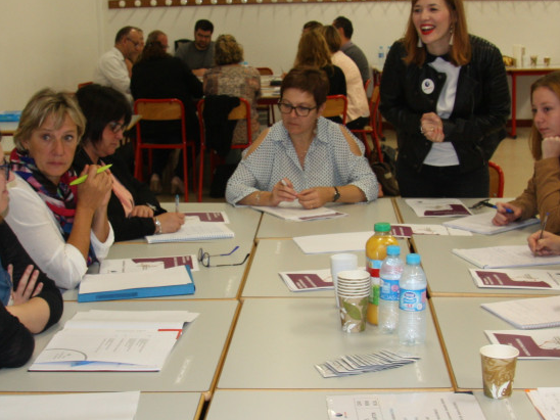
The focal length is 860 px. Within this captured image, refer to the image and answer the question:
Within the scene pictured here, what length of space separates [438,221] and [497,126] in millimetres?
633

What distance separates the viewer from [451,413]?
72.3 inches

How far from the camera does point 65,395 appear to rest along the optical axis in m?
1.95

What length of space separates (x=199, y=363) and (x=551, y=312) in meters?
1.03

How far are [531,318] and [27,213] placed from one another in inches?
65.5

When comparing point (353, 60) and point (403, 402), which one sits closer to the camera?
point (403, 402)

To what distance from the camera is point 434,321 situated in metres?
2.44

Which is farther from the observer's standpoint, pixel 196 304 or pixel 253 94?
pixel 253 94

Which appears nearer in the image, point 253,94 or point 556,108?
point 556,108

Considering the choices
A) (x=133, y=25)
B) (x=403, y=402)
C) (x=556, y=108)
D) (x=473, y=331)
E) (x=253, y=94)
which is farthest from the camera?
(x=133, y=25)

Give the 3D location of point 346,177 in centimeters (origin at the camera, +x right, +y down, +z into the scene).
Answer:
(31, -15, 402)

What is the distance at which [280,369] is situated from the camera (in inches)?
83.2

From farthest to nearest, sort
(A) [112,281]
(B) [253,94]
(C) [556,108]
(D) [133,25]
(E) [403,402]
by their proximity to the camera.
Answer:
(D) [133,25]
(B) [253,94]
(C) [556,108]
(A) [112,281]
(E) [403,402]

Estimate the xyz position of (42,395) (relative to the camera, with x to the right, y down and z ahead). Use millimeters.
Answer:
(-543, 425, 1940)

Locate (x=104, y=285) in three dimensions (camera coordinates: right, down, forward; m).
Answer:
(-0.57, 0.25, 2.76)

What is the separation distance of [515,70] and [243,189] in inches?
269

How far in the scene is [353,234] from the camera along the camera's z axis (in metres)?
3.37

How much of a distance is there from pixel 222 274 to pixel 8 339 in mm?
973

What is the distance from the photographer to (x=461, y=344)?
2.24 m

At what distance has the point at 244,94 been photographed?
7.42 m

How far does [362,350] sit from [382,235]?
0.39 metres

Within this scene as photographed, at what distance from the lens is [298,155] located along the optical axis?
13.2 feet

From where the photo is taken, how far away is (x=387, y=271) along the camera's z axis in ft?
7.41
